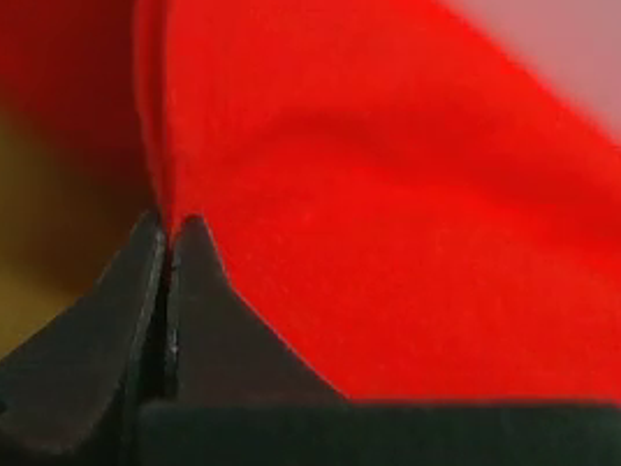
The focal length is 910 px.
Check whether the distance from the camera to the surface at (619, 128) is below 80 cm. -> Yes.
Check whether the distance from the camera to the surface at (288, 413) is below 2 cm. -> No.
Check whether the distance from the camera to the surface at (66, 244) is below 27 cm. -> No.
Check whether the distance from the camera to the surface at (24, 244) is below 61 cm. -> Yes.
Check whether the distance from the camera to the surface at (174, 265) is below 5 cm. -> No.
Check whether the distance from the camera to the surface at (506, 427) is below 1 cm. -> No.
